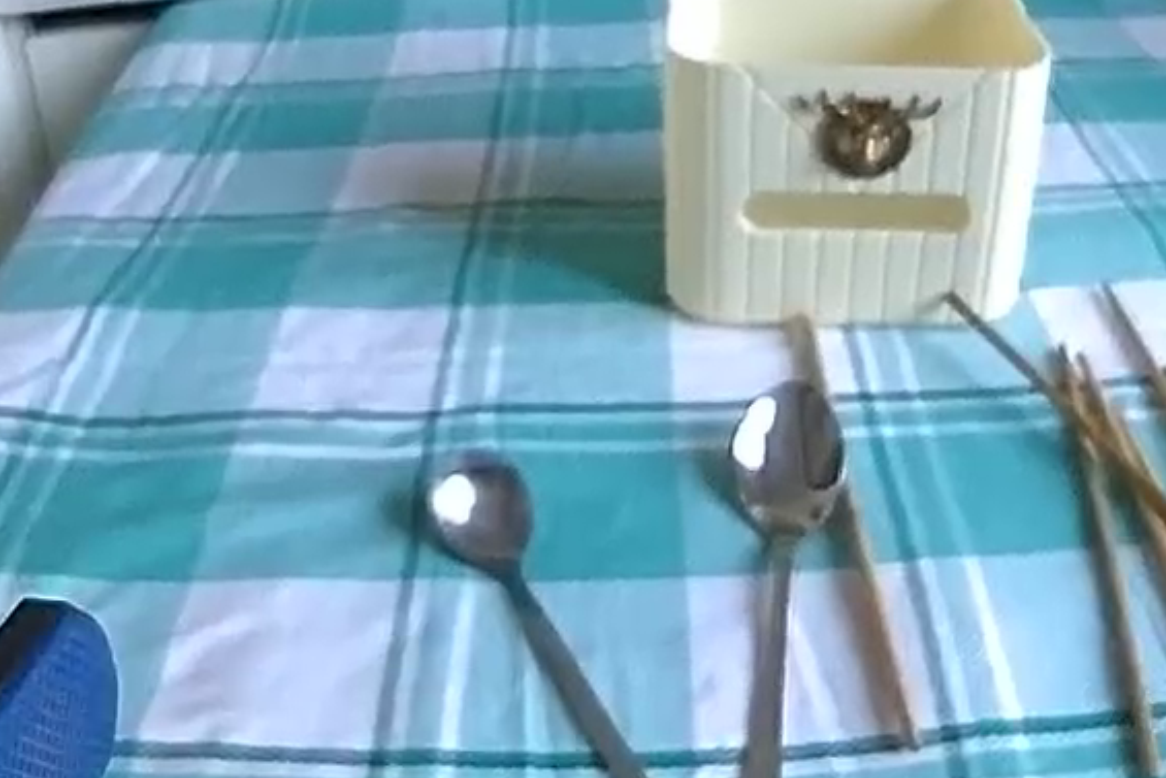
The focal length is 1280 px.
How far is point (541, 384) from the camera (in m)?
0.53
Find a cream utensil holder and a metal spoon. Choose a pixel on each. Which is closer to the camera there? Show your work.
Cream utensil holder: at (851, 120), depth ≈ 50.9 cm
Metal spoon: at (483, 510), depth ≈ 44.2 cm
Comparison: 44.2 < 50.9
Closer to the camera: metal spoon
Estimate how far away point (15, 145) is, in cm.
96.4
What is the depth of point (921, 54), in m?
0.61
